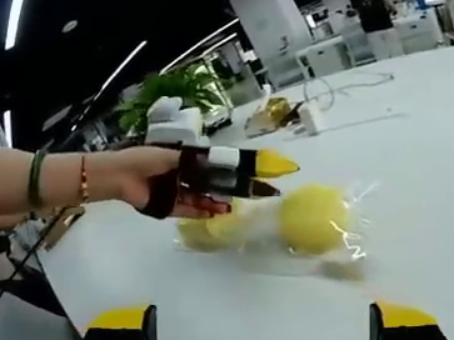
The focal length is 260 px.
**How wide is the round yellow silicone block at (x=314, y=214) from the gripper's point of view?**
approximately 78 mm

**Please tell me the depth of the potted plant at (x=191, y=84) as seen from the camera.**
approximately 807 mm

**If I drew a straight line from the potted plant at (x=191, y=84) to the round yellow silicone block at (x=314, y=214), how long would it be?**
approximately 721 mm

